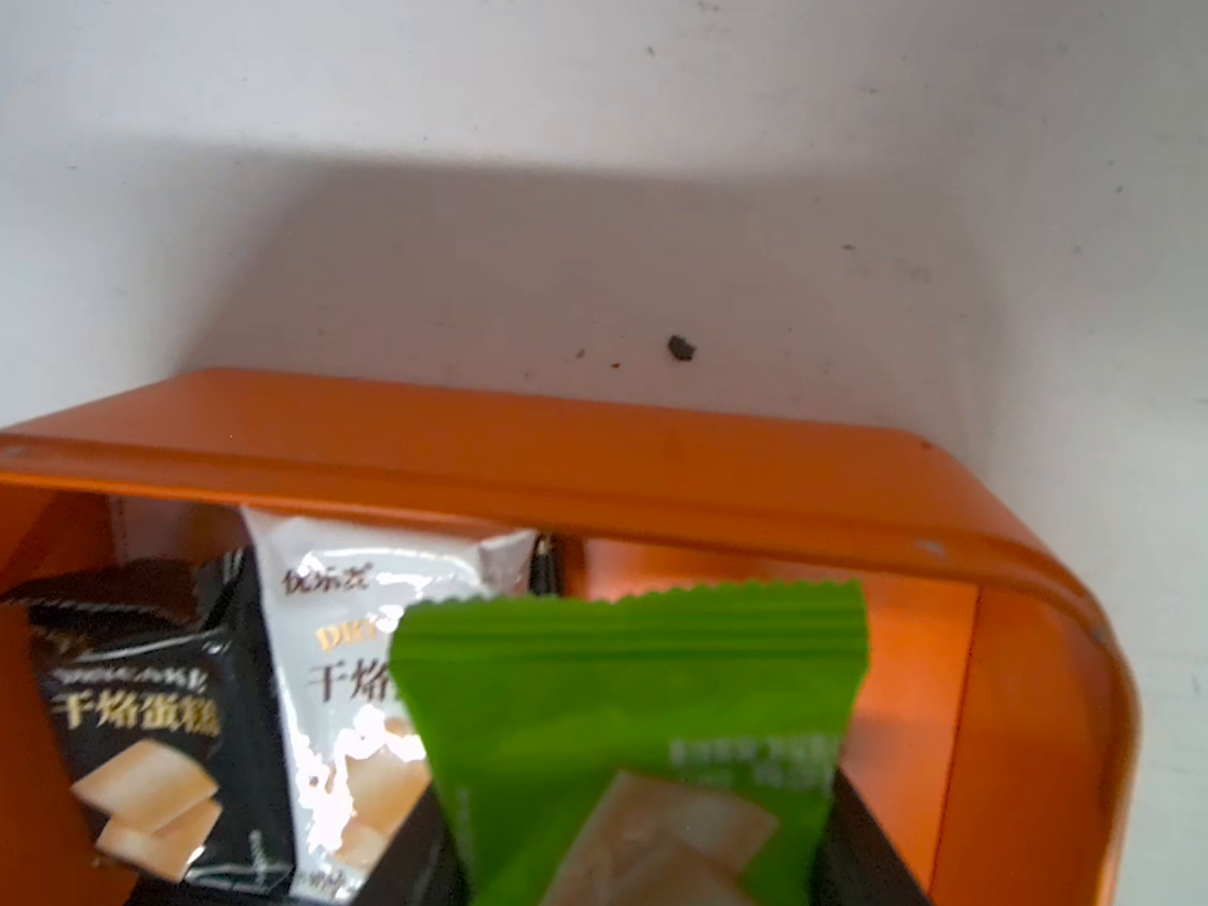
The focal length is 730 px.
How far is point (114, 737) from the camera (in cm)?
13.6
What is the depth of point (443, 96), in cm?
14.1
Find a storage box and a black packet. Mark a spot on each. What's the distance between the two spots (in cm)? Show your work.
Storage box: pixel (999, 705), depth ≈ 14.1 cm
Black packet: pixel (149, 643), depth ≈ 12.9 cm
Offset in the image plane ≈ 15.8 cm
Depth offset = 14.1 − 12.9 = 1.2 cm
Distance = √(offset in the image plane² + depth offset²) = √(15.8² + 1.2²) = 15.8 cm
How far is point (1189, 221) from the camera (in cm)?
13.5
